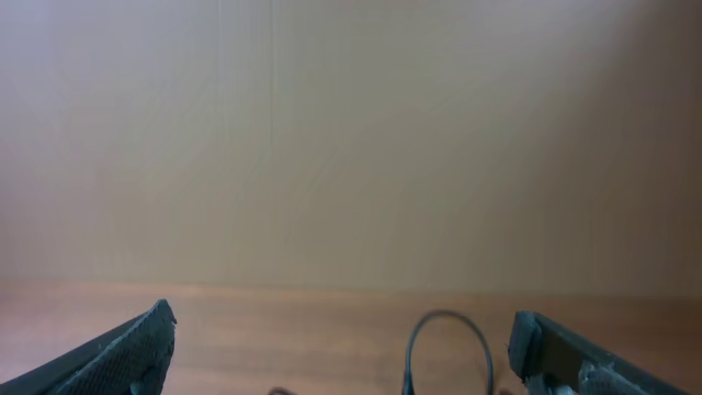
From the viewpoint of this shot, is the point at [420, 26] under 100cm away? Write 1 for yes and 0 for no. 1
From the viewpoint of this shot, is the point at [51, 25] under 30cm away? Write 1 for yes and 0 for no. 0
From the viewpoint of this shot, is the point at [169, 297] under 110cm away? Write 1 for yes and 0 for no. 1
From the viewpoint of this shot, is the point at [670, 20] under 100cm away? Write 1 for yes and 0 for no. 1
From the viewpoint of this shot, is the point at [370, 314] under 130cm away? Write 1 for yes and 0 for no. 1
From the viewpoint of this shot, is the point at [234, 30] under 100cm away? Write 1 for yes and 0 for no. 1
